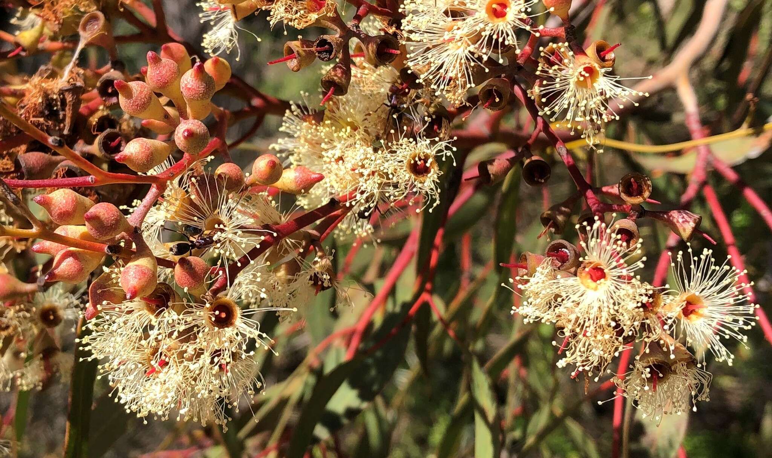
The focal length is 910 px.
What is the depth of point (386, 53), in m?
0.146
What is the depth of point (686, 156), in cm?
21.0
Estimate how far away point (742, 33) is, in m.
0.225
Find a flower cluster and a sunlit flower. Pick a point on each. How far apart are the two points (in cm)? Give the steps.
Flower cluster: at (635, 314), depth: about 13.6 cm
Sunlit flower: at (709, 302), depth: about 15.3 cm
Gap across the image: about 1.7 cm
Depth gap = 15.3 - 13.6 = 1.7 cm
Total distance = sqrt(gap across the image^2 + depth gap^2) = sqrt(1.7^2 + 1.7^2) = 2.4 cm
